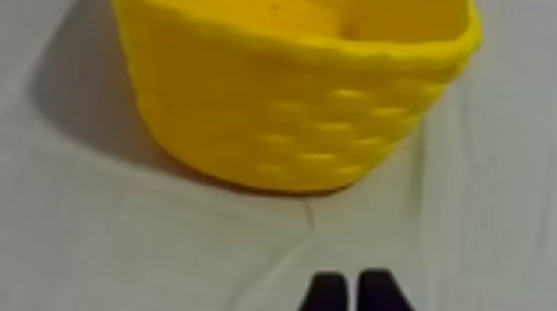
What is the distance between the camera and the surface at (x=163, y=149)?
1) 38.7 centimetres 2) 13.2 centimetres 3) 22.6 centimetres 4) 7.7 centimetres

1

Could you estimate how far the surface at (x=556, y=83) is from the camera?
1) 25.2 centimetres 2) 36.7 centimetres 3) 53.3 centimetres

3

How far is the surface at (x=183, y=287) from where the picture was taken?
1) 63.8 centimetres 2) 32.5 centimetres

2

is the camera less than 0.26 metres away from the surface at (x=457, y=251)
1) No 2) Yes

1

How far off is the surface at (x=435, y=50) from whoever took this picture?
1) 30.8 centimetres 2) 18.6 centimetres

1

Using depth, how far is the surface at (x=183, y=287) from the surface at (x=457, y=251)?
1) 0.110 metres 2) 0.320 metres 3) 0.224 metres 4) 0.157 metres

4

